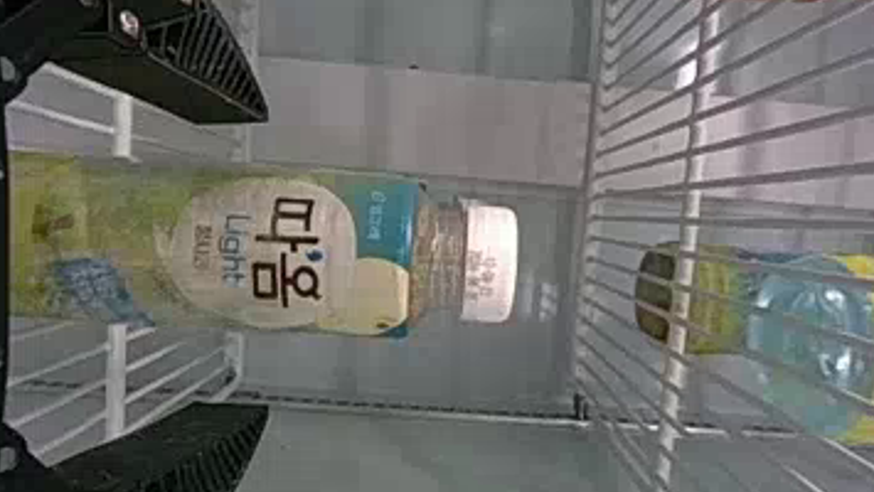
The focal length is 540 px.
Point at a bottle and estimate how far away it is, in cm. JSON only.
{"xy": [262, 247], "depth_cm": 15.8}
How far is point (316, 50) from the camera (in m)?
0.440
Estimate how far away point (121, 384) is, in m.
0.260
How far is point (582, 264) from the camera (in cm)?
44.3
